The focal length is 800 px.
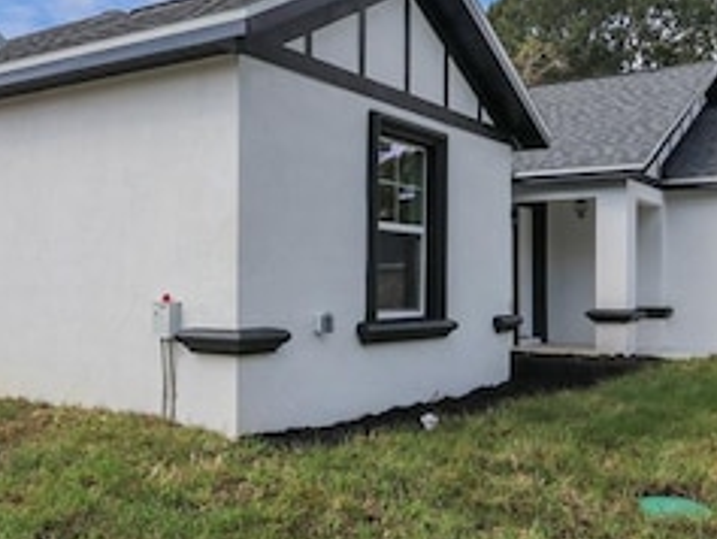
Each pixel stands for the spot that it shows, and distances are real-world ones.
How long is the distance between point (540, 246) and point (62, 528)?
396 inches

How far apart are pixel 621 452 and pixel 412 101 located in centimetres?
347

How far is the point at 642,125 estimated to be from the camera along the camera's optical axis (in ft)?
40.1

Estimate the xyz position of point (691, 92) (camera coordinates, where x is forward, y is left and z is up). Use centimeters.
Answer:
(1328, -551, 296)

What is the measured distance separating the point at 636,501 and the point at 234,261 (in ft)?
9.67

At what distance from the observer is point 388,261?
733 centimetres

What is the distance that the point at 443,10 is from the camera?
24.5 ft

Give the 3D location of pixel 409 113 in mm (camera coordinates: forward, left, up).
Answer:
(7202, -453, 1420)

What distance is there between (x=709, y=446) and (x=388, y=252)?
3063 mm

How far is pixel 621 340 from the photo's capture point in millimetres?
10862

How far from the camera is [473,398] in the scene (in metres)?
7.86

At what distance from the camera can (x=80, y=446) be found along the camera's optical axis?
5.20 meters

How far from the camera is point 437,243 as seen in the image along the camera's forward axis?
25.0 ft

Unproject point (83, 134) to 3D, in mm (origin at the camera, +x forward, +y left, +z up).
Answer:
(6183, 2166, 1060)

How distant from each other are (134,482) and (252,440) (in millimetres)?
1054

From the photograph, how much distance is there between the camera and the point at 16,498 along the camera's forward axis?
4.37 meters

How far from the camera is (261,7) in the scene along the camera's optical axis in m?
5.25
